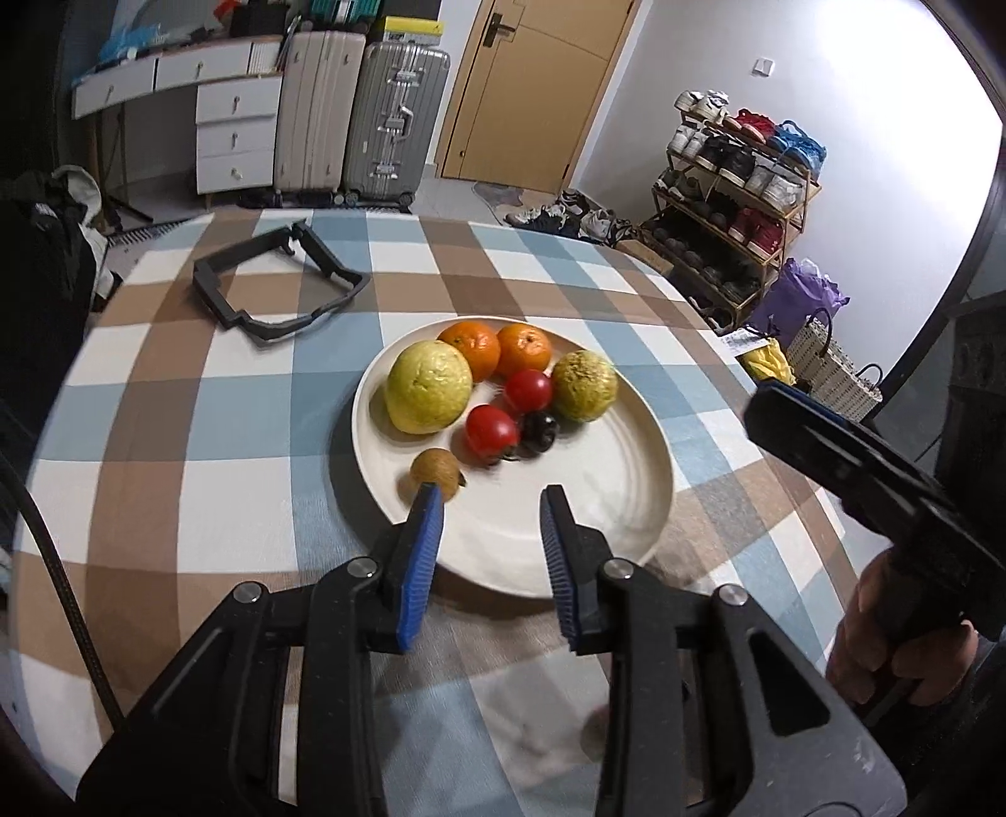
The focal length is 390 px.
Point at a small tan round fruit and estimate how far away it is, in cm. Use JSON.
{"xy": [438, 466], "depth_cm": 17.9}
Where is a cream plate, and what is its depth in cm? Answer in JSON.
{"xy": [613, 464], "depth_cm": 24.6}
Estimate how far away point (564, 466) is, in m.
0.234
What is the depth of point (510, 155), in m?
2.018
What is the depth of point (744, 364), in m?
0.796
